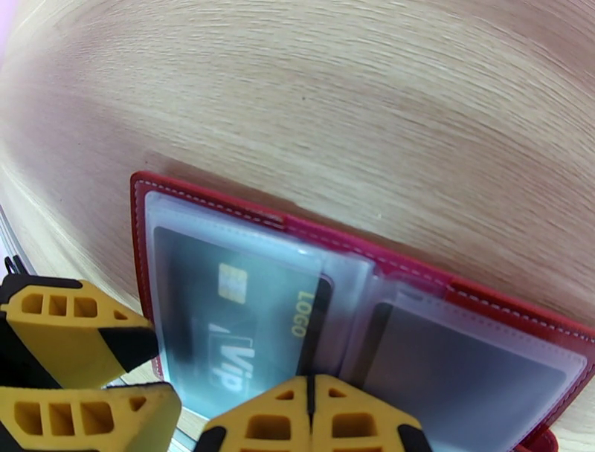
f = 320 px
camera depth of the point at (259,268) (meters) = 0.082
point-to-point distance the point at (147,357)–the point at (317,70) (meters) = 0.115
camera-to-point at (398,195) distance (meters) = 0.068
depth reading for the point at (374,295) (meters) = 0.072
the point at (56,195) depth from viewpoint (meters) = 0.145
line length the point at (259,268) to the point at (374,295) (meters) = 0.030
